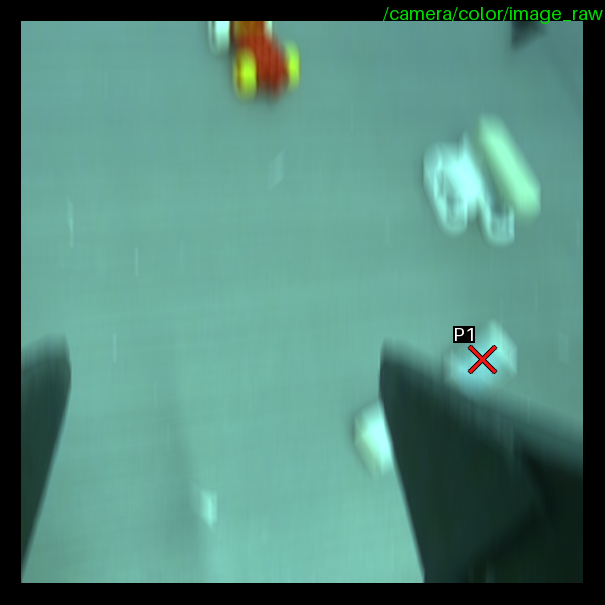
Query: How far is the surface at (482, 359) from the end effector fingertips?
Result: 13.7 inches.
